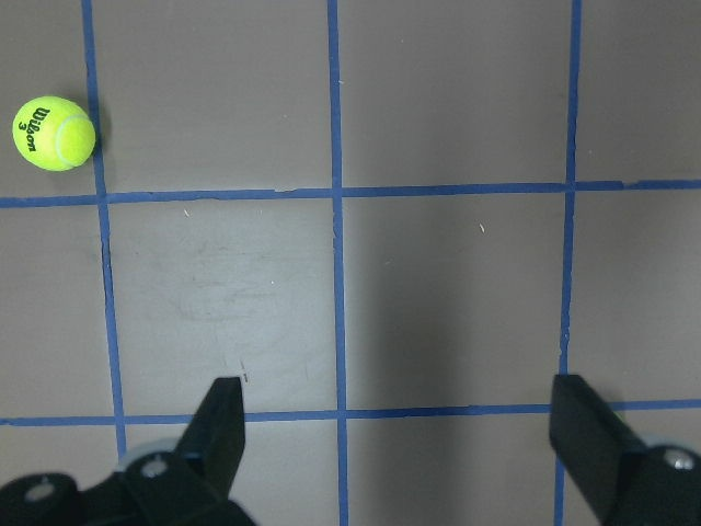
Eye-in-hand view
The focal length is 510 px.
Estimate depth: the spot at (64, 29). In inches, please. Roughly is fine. 20 in
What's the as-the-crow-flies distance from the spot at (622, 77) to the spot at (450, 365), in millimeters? 342 mm
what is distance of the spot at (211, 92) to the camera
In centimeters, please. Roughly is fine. 51 cm
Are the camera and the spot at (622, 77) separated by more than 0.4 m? Yes
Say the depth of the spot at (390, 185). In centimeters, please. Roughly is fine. 52 cm
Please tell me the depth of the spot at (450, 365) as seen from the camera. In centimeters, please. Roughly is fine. 55 cm
